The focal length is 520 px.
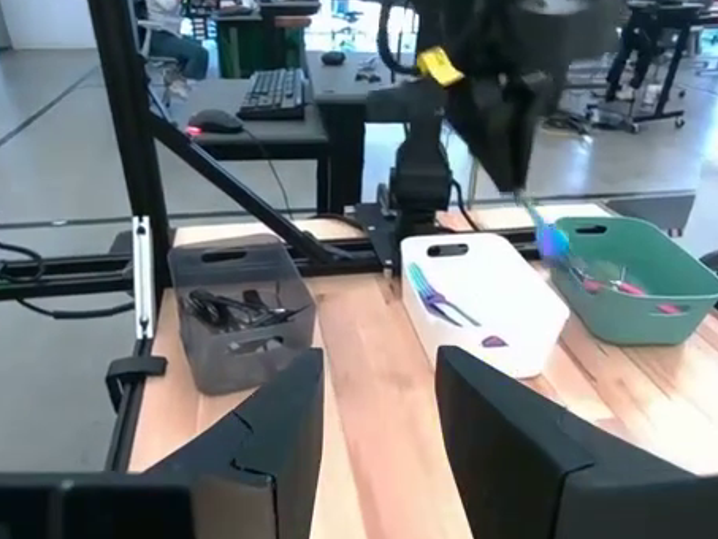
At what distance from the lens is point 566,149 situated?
12.983ft

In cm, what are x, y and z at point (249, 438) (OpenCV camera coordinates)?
(-1.4, 2.2, 6.5)

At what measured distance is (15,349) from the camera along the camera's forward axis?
1788 mm

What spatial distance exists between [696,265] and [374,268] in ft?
1.32

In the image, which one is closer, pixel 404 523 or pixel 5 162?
pixel 404 523

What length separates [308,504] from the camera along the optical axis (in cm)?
8.5

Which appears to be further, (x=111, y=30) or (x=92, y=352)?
(x=92, y=352)

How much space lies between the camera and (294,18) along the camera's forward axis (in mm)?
3622

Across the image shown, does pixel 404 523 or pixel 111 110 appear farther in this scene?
pixel 111 110

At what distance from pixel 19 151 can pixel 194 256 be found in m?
3.68

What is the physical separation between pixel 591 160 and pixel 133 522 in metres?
4.16

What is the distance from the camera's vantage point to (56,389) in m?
1.63

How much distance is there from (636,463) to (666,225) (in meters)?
3.24

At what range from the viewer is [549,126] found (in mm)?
4491

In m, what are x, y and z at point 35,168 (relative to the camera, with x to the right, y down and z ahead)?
(-2.084, -0.649, 3.208)

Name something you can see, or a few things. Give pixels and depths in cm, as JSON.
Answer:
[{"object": "grey tray", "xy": [236, 313], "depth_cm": 63.1}]

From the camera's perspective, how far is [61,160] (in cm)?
336.0

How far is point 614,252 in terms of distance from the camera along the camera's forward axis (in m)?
0.76
